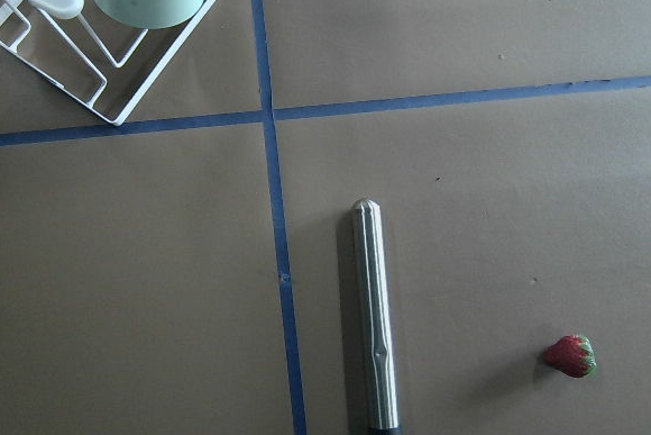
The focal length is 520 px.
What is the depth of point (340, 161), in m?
0.432
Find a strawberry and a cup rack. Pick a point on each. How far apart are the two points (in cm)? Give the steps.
Strawberry: at (569, 355), depth ~ 40.2 cm
Cup rack: at (56, 1), depth ~ 27.4 cm
Difference in the image plane ~ 41.0 cm
Depth difference = 40.2 - 27.4 = 12.8 cm
Total distance = sqrt(difference in the image plane**2 + depth difference**2) = sqrt(41.0**2 + 12.8**2) = 43.0 cm
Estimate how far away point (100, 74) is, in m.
0.403
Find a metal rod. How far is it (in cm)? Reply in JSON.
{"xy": [383, 407], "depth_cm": 39.5}
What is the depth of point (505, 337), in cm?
42.3
